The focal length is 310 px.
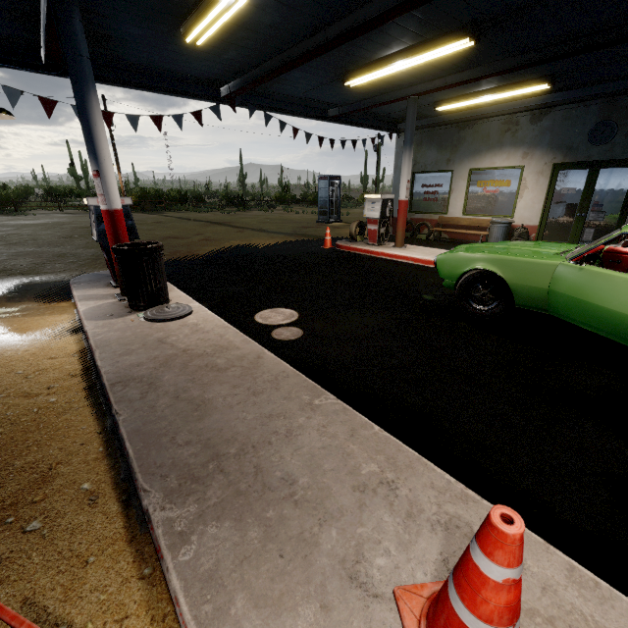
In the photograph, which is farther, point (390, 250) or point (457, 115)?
point (457, 115)

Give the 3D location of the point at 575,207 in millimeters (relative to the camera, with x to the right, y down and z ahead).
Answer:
(7580, -3086, 9102)

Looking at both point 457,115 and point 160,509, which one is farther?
point 457,115

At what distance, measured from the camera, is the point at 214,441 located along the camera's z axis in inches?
85.0

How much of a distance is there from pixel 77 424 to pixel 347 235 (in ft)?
41.6

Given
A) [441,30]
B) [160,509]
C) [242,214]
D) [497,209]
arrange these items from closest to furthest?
[160,509], [441,30], [497,209], [242,214]

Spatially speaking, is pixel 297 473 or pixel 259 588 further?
pixel 297 473

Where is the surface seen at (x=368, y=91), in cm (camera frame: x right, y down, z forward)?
(146, -597, 844)

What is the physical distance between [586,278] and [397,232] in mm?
6315

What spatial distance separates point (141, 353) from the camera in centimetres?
334

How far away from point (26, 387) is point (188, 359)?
1.55 m

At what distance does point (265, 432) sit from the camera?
2236 mm

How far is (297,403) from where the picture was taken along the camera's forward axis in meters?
2.54

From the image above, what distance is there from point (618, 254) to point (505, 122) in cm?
742

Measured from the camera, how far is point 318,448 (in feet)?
6.85

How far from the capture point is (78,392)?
120 inches

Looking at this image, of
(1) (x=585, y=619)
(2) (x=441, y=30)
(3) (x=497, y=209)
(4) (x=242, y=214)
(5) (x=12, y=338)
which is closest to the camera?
(1) (x=585, y=619)

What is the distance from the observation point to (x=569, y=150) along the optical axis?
8.84 m

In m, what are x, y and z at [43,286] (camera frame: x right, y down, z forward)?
(-5.63, -0.58, 6.54)

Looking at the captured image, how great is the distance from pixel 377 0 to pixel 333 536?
617cm

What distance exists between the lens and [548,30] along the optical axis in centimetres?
529

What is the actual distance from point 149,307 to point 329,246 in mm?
7335

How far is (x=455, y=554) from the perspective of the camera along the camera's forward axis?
147cm
